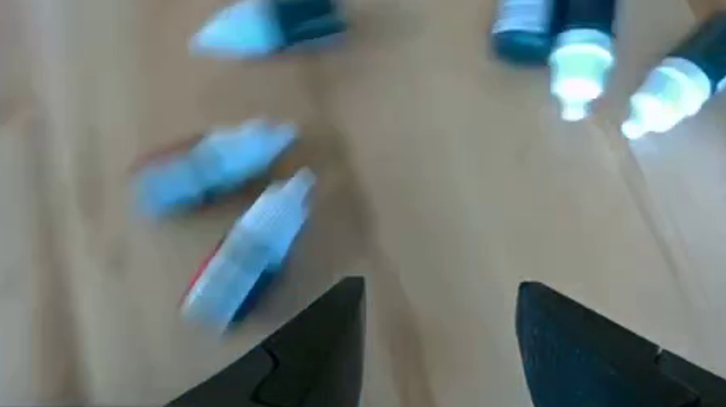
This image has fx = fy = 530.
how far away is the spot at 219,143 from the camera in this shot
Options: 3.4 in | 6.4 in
6.4 in
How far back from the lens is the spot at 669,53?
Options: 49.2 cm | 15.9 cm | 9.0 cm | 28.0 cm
15.9 cm
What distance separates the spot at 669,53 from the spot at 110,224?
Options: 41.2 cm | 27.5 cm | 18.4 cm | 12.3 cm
18.4 cm
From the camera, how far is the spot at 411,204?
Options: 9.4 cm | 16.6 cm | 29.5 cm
16.6 cm
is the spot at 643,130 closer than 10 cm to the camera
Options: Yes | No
No
